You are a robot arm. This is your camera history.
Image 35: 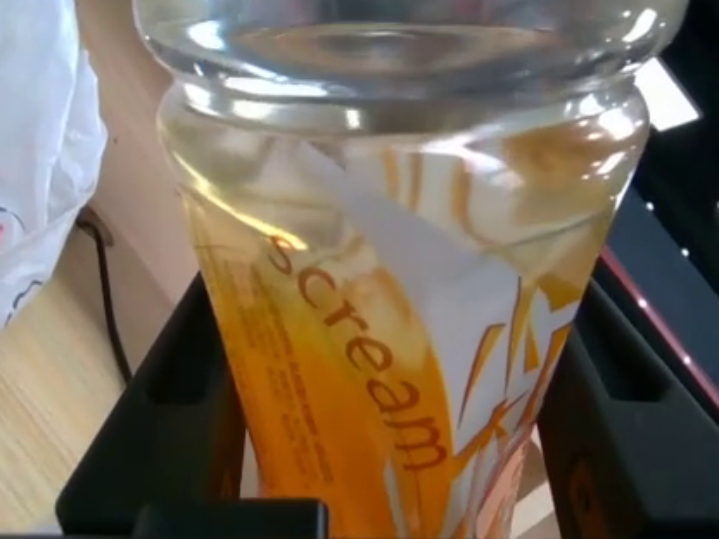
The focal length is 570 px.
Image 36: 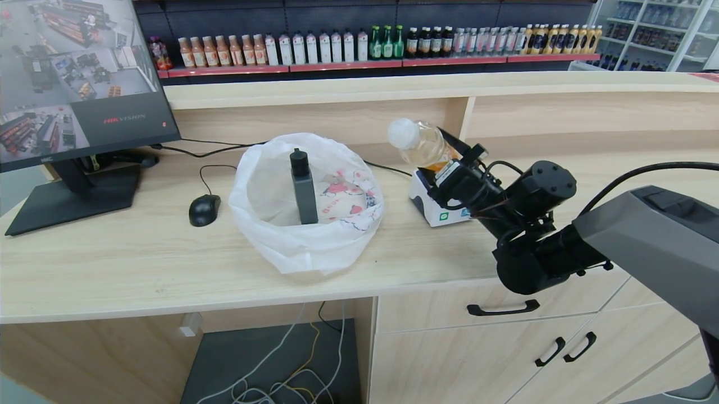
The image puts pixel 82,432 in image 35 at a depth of 9.5 inches.
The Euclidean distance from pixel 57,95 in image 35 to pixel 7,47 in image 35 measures 1.3 inches.
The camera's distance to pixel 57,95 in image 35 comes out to 10.1 inches.
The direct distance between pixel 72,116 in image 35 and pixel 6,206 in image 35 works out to 2.3 inches.
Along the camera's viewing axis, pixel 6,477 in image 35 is 7.6 inches out.
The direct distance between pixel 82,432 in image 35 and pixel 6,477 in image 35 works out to 2.0 inches.
